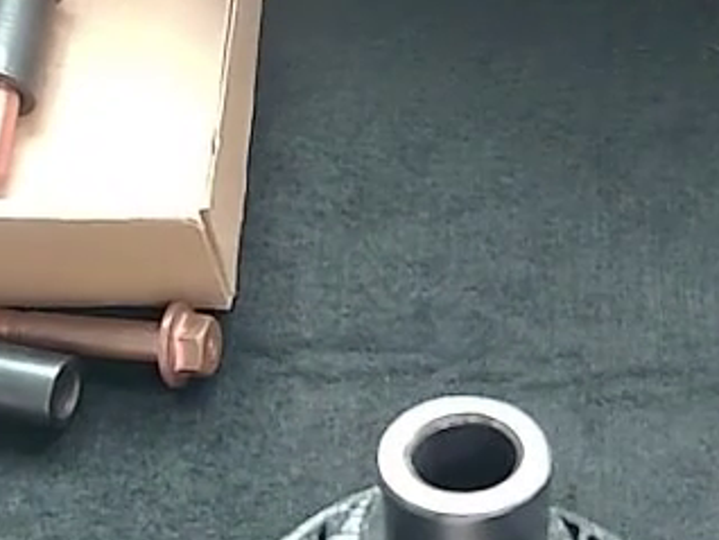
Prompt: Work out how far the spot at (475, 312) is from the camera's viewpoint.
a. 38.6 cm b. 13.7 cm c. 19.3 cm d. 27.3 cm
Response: d

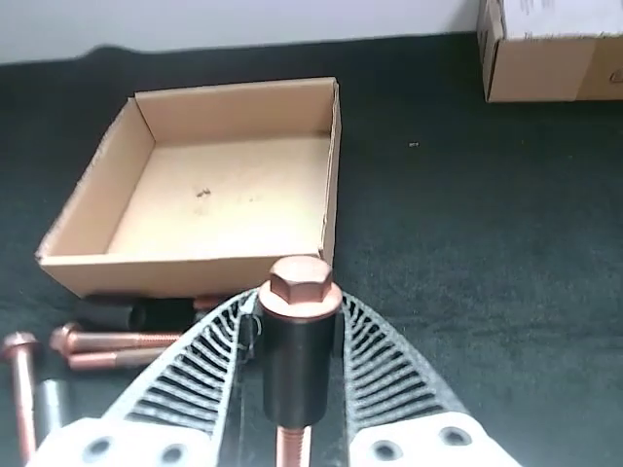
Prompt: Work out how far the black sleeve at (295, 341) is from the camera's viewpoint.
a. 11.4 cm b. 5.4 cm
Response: a

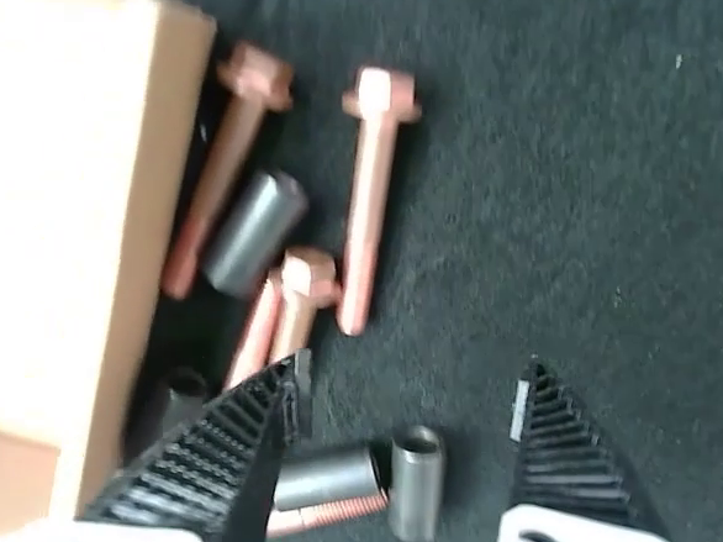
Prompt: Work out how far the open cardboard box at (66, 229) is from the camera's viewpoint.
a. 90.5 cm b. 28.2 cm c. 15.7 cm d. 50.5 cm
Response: c

